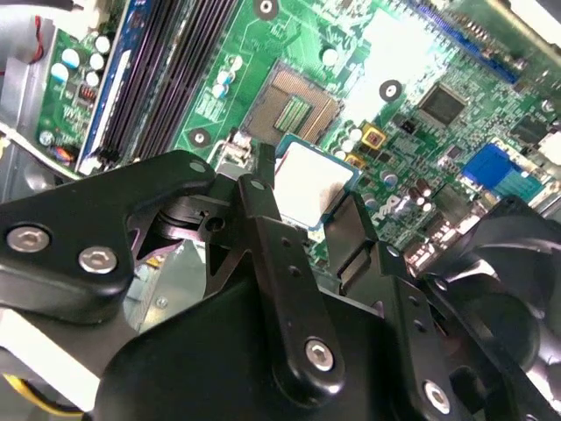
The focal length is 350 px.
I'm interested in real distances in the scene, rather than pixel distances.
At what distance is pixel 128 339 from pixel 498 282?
0.538 ft

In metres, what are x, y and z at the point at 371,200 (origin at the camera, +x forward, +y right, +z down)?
(0.218, 0.057, -0.005)

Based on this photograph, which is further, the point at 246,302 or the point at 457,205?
the point at 457,205

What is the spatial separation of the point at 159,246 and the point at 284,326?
0.052 m

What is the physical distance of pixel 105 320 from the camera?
2.55 inches

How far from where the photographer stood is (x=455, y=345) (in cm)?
10.2

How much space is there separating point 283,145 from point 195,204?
0.172 ft

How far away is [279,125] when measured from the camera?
19.0 cm

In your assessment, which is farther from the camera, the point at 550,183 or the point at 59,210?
the point at 550,183

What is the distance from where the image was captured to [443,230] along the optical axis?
224 mm

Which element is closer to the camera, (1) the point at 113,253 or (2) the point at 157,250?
(1) the point at 113,253

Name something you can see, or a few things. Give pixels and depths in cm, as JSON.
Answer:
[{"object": "open socket", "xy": [294, 108], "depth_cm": 18.4}, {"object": "green board", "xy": [297, 39], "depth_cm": 16.8}, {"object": "cpu", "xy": [309, 183], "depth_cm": 15.0}]

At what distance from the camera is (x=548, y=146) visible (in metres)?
0.172

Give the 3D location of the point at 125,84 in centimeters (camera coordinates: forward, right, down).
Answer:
(17.0, -7.6, -6.1)

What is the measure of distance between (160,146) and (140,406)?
0.164m

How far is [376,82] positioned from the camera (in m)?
0.179

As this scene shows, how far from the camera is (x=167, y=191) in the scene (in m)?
0.091

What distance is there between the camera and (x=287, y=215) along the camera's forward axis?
6.19 inches
